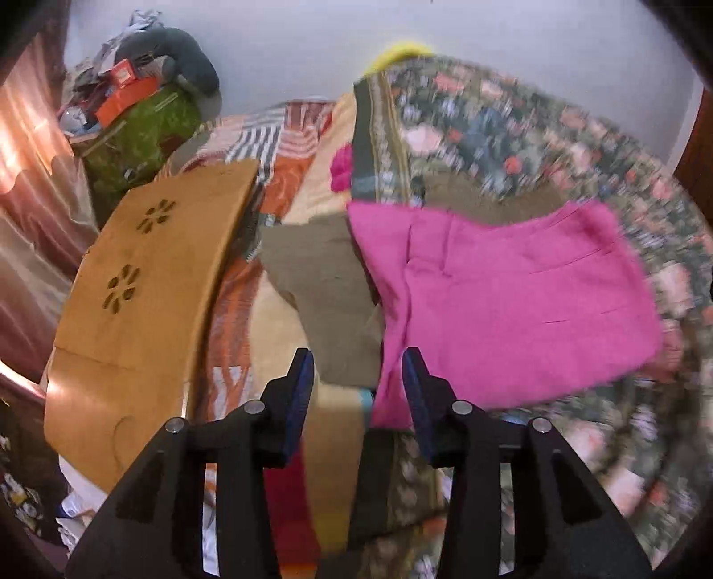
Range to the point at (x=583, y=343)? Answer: I'd estimate 0.139m.
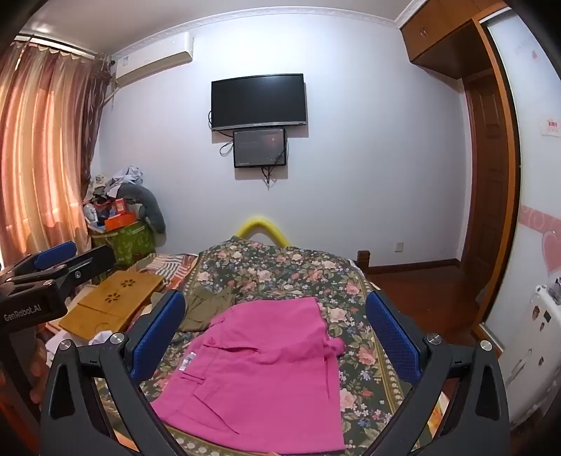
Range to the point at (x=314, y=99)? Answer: I'd estimate 1.447m.
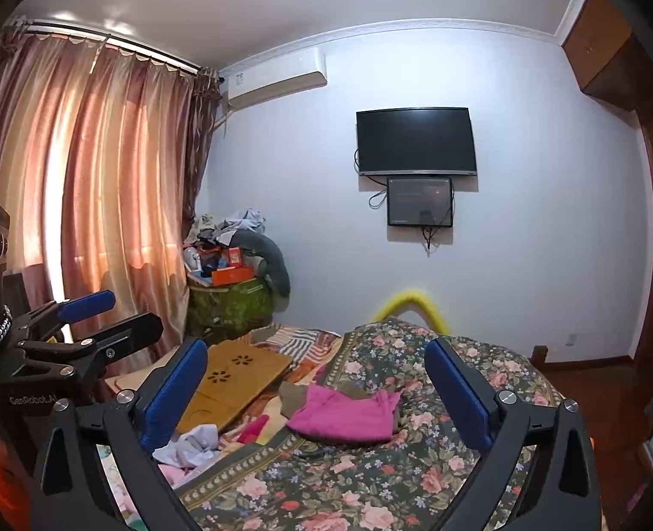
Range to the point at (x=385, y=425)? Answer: I'd estimate 0.478m.
